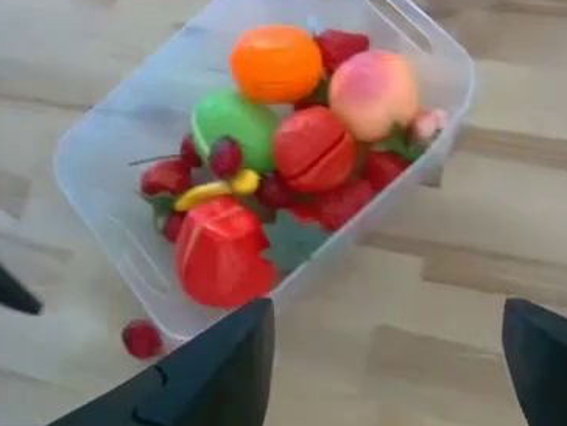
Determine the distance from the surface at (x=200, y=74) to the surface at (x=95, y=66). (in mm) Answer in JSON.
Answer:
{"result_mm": 86}
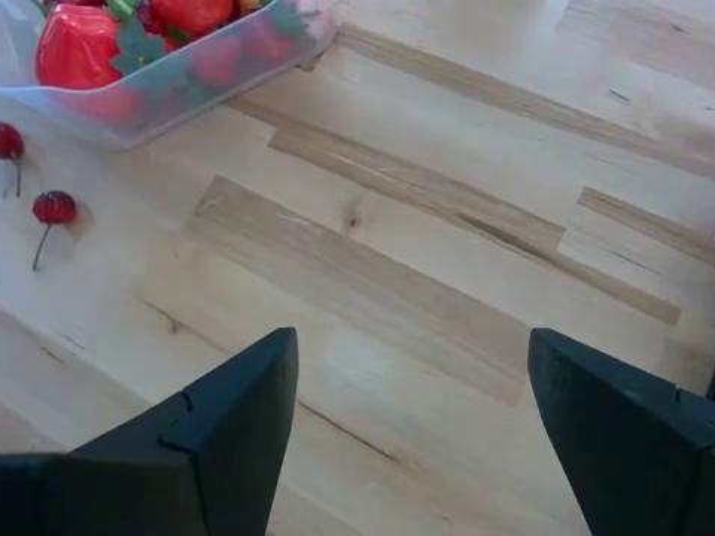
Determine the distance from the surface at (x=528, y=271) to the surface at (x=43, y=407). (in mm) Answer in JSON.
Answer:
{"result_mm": 286}
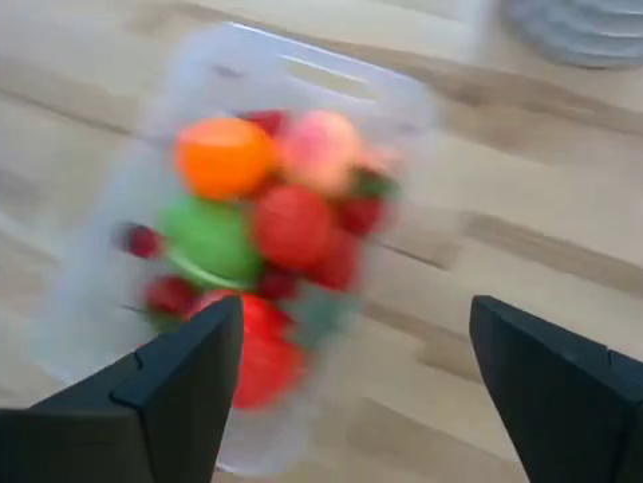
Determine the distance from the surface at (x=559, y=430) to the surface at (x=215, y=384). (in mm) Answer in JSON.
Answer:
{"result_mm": 62}
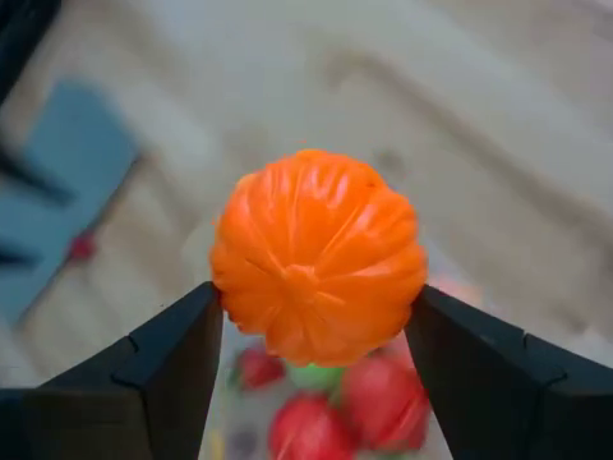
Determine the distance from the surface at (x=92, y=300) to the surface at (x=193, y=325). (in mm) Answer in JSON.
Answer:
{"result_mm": 356}
